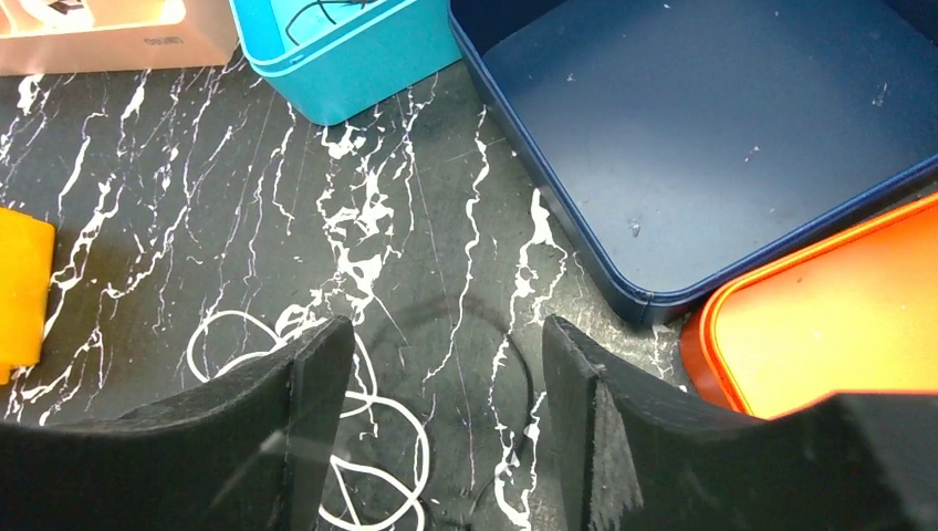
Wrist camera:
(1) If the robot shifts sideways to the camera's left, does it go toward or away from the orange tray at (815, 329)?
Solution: away from
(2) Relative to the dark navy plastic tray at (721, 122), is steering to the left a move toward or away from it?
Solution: away from
